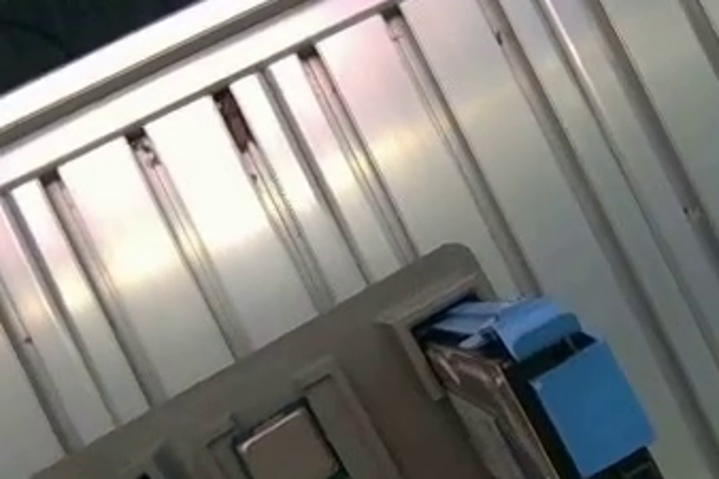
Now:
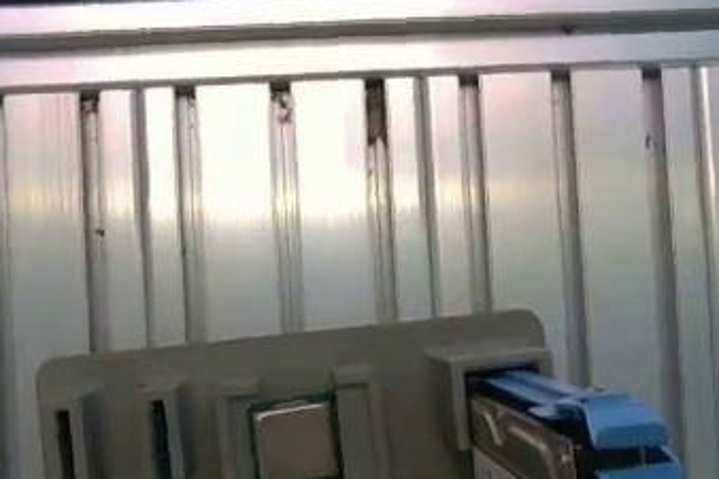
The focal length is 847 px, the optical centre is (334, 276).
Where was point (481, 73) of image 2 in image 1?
[316, 41]
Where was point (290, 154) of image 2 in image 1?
[172, 192]
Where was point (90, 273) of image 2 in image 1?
[35, 382]
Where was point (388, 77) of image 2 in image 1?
[231, 82]
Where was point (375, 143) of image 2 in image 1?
[247, 148]
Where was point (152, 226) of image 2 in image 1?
[73, 315]
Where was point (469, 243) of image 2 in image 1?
[372, 203]
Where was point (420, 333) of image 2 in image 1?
[360, 306]
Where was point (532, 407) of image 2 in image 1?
[463, 341]
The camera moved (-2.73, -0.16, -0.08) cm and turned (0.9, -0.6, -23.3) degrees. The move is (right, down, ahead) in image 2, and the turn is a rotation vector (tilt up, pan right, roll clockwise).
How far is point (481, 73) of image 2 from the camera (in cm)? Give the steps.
Match in image 1: (316, 41)
Lens distortion: small
Corrected for the turn = (316, 41) rotated by (-0.9, 0.6, 23.3) degrees = (416, 69)
Shift in x = 416 − 481 = -65 px
Pixels from centre = 416 − 334 = 82 px
Depth = (focal length × move right − pixels from centre × move ahead) ÷ shift = (847 × (-2.73) − 82 × (-0.08)) ÷ (-65) = (-2312.31 − (-6.56)) ÷ (-65) = -2305.75 ÷ (-65) = 35.5 cm
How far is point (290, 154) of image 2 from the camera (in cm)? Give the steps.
Match in image 1: (172, 192)
Lens distortion: small
Corrected for the turn = (172, 192) rotated by (-0.9, 0.6, 23.3) degrees = (225, 150)
Shift in x = 225 − 290 = -65 px
Pixels from centre = 225 − 334 = -109 px
Depth = (focal length × move right − pixels from centre × move ahead) ÷ shift = (847 × (-2.73) − (-109) × (-0.08)) ÷ (-65) = (-2312.31 − 8.72) ÷ (-65) = -2321.03 ÷ (-65) = 35.7 cm
